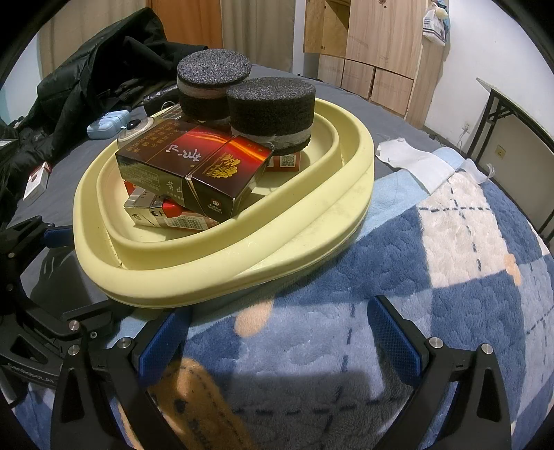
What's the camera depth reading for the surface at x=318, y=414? Seen from the camera, the surface at x=318, y=414 lies at a depth of 0.08 m.
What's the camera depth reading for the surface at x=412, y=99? Seen from the camera, the surface at x=412, y=99 lies at a depth of 1.08 m.
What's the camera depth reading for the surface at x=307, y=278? Seen from the camera, the surface at x=307, y=278 lies at a depth of 0.13 m.
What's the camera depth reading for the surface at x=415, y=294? Seen from the camera, the surface at x=415, y=294 lies at a depth of 0.12 m.
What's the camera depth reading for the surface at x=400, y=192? Seen from the camera, the surface at x=400, y=192 lies at a depth of 0.16 m.
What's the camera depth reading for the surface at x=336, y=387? Seen from the camera, the surface at x=336, y=387 lies at a depth of 0.09 m.
